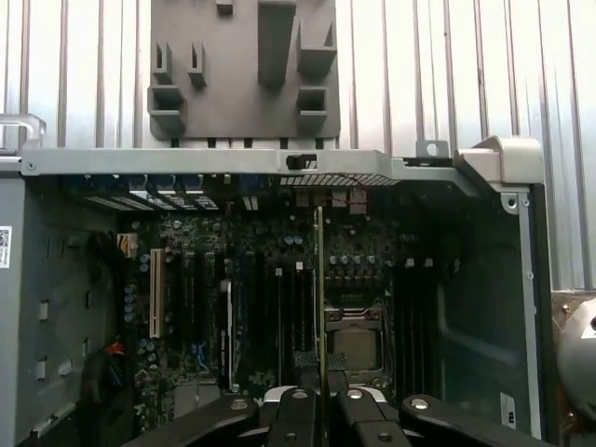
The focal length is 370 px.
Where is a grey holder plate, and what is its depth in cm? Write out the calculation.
Position in the image: (222, 53)
Edge pixels: (152, 69), (336, 69)
Span in pixels = 336 - 152 = 184 px
True span ≈ 19.9 cm
Depth = focal length * true span / span in pixels = 370 * 19.9 / 184 = 40.0 cm
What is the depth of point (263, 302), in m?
0.376
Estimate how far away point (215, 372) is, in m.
0.368
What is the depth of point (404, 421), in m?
0.106
